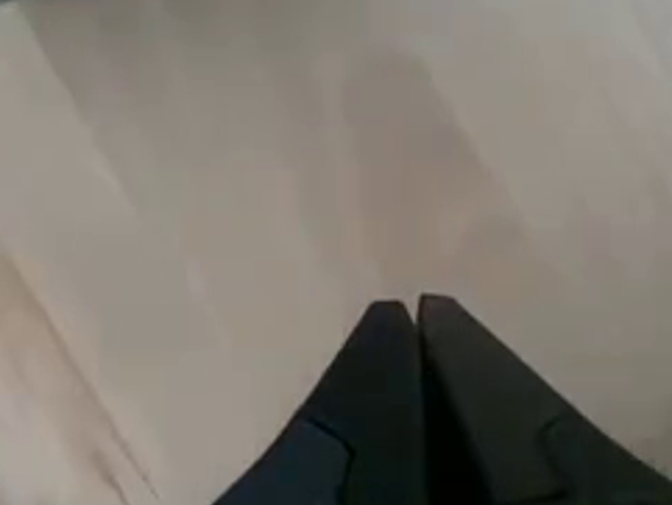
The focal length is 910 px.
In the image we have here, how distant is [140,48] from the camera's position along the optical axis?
0.24 metres

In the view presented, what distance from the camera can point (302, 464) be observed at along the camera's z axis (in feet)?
0.22

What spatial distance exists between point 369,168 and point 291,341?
53 millimetres

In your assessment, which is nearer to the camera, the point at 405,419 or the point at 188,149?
the point at 405,419

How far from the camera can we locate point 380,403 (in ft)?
0.25

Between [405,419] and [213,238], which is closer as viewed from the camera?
[405,419]

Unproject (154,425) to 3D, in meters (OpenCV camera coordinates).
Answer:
(-0.053, 0.050, 0.265)

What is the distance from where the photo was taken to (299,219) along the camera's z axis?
0.24 metres

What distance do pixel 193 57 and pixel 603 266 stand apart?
0.12 metres

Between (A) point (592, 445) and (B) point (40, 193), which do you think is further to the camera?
(B) point (40, 193)

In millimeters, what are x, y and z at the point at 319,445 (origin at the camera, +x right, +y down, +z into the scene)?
(-1, 14, 69)

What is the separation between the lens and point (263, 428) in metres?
0.26

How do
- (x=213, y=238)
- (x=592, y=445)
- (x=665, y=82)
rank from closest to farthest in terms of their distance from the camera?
1. (x=592, y=445)
2. (x=665, y=82)
3. (x=213, y=238)

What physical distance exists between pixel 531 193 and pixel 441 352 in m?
0.14

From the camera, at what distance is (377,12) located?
0.22 m

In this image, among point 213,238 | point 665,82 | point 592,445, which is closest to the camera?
point 592,445

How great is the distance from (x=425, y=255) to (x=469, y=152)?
2.9 cm

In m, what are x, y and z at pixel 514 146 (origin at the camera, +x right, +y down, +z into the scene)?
(0.044, -0.027, 0.225)

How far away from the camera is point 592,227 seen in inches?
8.86

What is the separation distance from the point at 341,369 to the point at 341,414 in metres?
0.01

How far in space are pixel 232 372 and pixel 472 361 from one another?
175 millimetres

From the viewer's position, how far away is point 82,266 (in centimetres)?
25.8

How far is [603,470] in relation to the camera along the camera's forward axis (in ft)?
0.22
